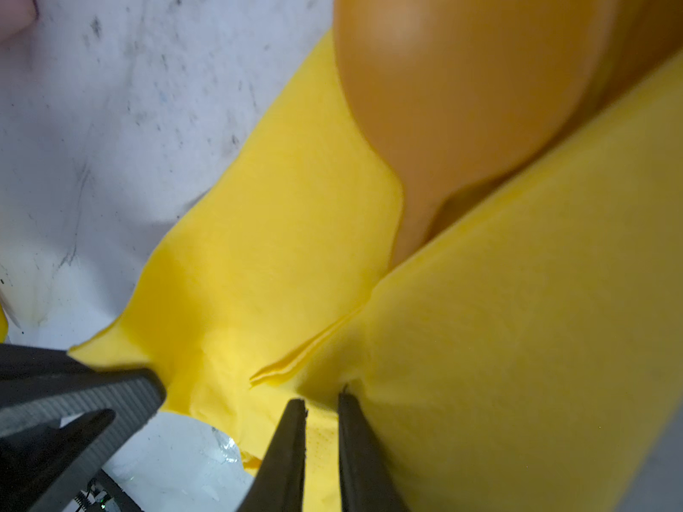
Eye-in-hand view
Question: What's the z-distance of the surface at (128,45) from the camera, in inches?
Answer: About 3.6 in.

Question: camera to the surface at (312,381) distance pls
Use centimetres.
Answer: About 9.3 cm.

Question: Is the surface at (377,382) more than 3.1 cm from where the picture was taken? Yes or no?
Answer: Yes.

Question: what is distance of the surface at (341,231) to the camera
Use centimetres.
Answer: About 7.4 cm.

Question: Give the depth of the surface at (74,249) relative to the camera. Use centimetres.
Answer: About 16.7 cm.

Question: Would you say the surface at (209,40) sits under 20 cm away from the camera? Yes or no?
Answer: Yes.

